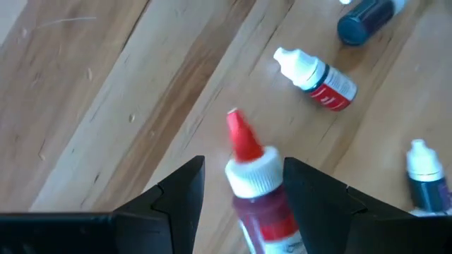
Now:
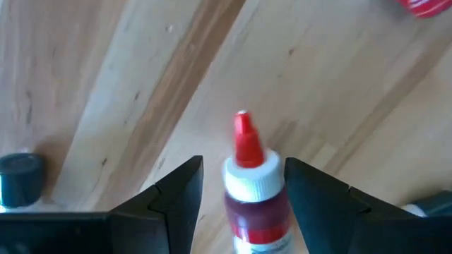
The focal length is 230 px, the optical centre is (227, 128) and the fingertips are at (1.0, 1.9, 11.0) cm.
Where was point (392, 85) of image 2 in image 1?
[330, 150]
